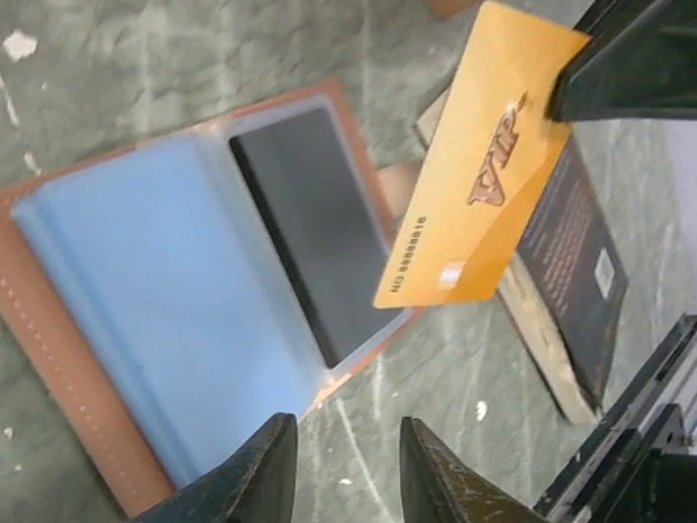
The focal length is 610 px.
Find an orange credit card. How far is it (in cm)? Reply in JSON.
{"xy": [496, 150], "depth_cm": 16.9}
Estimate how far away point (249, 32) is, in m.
0.218
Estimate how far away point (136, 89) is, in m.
0.184
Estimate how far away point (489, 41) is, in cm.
14.6
